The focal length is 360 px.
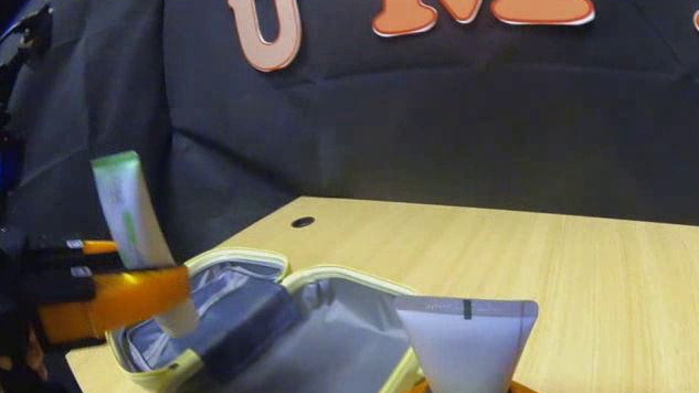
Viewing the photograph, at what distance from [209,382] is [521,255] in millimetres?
457

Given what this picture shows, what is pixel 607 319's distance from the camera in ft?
0.974

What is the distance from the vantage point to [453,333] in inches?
3.52

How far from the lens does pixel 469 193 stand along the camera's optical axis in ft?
2.049

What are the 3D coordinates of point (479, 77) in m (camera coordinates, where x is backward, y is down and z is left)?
(-0.506, -0.218, -0.190)

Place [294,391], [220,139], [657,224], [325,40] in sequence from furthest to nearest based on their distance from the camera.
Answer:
[220,139], [325,40], [657,224], [294,391]

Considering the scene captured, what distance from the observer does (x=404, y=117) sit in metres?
0.626

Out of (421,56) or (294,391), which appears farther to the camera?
(421,56)

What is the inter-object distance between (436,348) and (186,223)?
109.4 centimetres

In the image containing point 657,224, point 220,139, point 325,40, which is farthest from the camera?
point 220,139

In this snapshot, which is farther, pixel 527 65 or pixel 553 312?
pixel 527 65

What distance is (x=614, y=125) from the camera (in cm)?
40.5

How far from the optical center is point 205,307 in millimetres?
466

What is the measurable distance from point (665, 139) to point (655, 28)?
0.197 metres

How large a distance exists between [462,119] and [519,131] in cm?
10.0

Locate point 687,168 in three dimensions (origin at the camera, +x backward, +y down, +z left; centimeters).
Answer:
(-35.0, -6.8, -48.9)

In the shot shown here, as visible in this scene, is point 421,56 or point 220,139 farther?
point 220,139

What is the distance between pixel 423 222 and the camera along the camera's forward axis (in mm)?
641

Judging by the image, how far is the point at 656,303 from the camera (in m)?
0.286

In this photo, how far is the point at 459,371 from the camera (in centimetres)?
9.3

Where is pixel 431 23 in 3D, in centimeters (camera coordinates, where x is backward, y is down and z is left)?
(-50.7, -32.2, -10.7)

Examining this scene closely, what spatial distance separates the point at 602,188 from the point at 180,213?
1.103 metres

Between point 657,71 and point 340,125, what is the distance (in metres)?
0.580
